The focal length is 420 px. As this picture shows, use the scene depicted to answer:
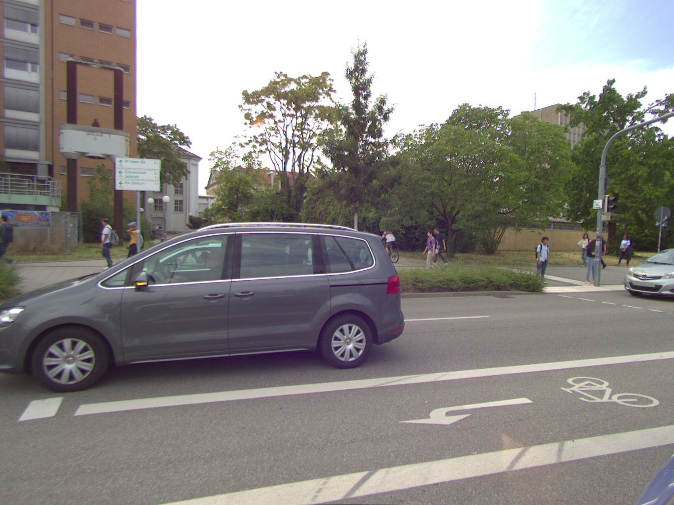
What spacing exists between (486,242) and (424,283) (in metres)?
18.4

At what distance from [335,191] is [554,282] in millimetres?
8821

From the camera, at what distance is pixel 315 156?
11.4 metres

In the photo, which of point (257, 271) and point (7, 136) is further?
point (7, 136)

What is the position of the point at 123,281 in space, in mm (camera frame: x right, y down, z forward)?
(-2202, 292, 4400)

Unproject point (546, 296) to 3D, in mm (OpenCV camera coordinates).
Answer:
(6038, 1201, 11864)

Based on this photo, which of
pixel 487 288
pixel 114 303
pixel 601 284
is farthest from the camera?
pixel 601 284

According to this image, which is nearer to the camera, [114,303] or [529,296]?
[114,303]

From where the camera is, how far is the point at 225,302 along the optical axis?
462cm

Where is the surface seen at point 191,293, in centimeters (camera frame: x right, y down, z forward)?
(-154, 42, 452)

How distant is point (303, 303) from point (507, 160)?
14.9 meters

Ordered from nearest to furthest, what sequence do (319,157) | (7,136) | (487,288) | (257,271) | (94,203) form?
(257,271)
(319,157)
(487,288)
(94,203)
(7,136)

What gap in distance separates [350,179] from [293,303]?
6780 mm

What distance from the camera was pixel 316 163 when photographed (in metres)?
11.6

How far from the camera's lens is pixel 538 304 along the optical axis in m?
10.2

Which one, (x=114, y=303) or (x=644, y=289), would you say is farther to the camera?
(x=644, y=289)

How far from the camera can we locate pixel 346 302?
500 centimetres

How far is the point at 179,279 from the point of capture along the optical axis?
4.93 m

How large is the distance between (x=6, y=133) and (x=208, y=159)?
18.4m

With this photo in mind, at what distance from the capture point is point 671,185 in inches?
935

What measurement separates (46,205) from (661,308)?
23442mm

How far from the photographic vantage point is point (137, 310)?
4406 millimetres

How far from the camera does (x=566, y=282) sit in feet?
48.4
